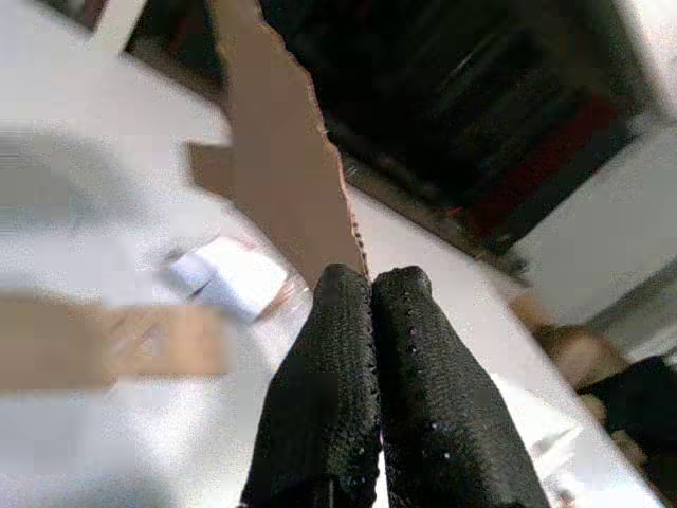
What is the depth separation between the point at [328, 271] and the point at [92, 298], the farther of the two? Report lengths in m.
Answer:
0.169
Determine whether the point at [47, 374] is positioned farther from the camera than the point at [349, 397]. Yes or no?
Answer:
Yes
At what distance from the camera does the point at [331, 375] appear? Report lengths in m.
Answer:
0.061
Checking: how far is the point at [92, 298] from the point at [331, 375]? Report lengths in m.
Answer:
0.248
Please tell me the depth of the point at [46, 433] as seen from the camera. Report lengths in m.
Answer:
0.190
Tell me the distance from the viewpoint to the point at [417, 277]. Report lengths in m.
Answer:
0.088
